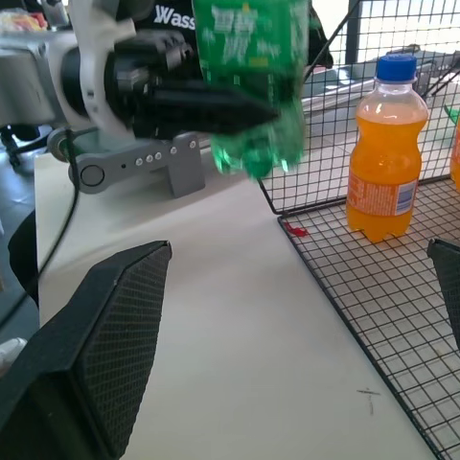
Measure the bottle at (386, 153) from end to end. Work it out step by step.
Actual size ≈ 15.8 cm
Endpoints: (376, 242), (399, 54)
Size in pixels = √((399 - 376)² + (242 - 54)²) = 189 px
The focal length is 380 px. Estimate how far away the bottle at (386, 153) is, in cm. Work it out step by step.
Depth = focal length × actual size / size in pixels = 380 × 15.8 / 189 = 31.8 cm
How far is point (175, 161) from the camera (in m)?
0.42
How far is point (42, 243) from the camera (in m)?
0.39
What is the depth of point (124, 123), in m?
0.24
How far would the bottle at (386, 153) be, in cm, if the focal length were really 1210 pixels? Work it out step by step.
Depth = focal length × actual size / size in pixels = 1210 × 15.8 / 189 = 101.2 cm
